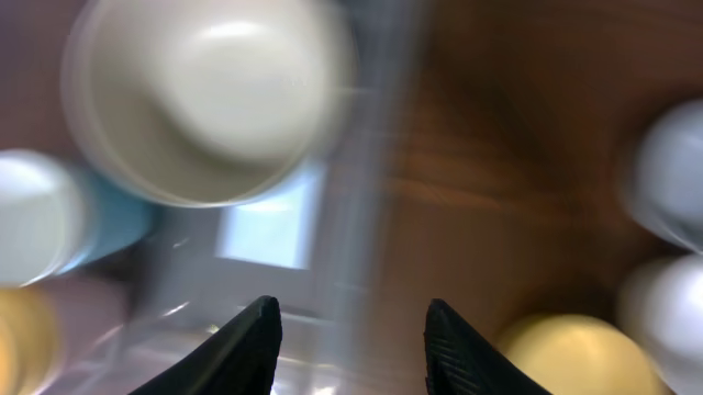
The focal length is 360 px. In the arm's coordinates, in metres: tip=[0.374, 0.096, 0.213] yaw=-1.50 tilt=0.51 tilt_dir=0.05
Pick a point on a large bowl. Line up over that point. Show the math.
Large bowl: pixel (205, 82)
Where the gripper would land: (346, 255)
Offset right in the image ≈ -0.116 m
Offset up in the image ≈ 0.143 m
Image right, in the arm's axes = (cos(yaw), sin(yaw)) = (cos(-1.50), sin(-1.50)) = (0.071, -0.997)
Image up, in the arm's axes = (-sin(yaw), cos(yaw)) = (0.997, 0.071)
Move = offset right * image right + offset up * image up = -0.116 * (0.071, -0.997) + 0.143 * (0.997, 0.071) = (0.134, 0.126) m
Goal = tip + move = (0.374, 0.096) + (0.134, 0.126) = (0.508, 0.222) m
Distance to move = sqrt(0.134^2 + 0.126^2) = 0.184 m
Lined up before the move (within 0.02 m)? 0.184 >= 0.02, so no
